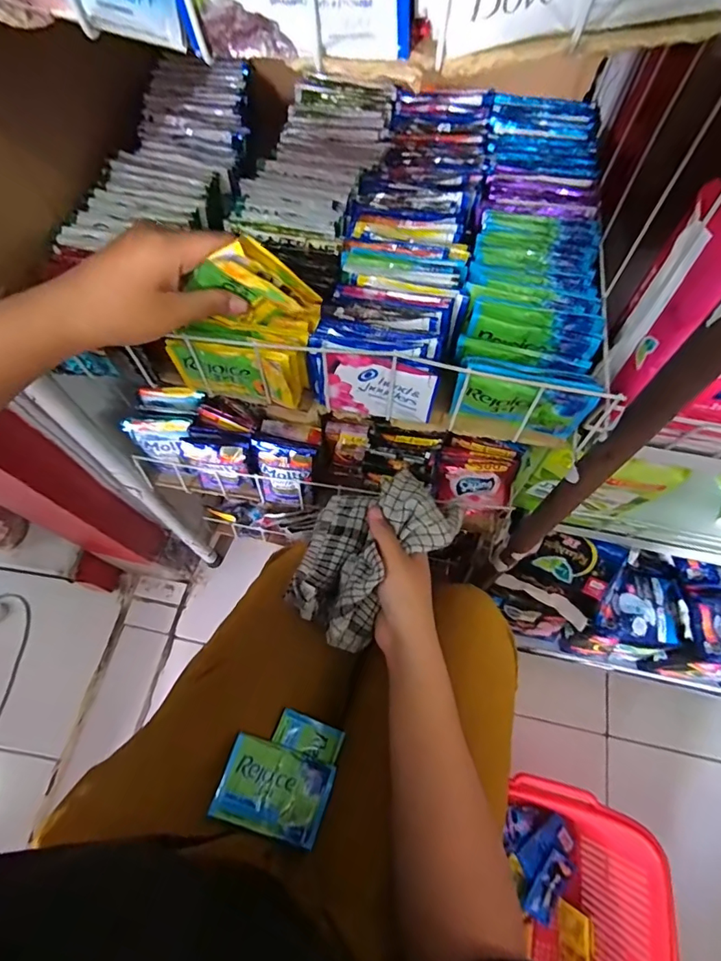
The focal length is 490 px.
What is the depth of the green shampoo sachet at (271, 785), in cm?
41.9
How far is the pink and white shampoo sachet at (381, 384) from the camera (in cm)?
37.6
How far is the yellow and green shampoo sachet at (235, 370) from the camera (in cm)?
38.5
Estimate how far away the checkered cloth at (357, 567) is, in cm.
45.3
